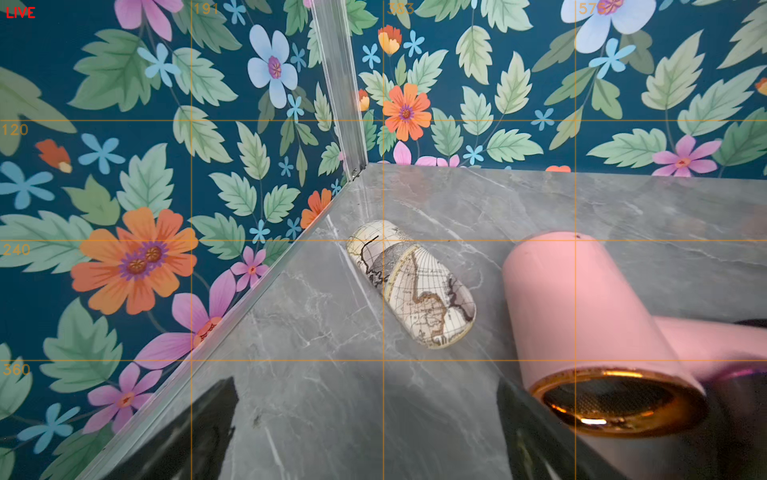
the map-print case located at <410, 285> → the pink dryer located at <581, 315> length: 12 centimeters
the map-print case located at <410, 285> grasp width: 6 centimeters
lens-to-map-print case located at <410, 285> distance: 23 centimeters
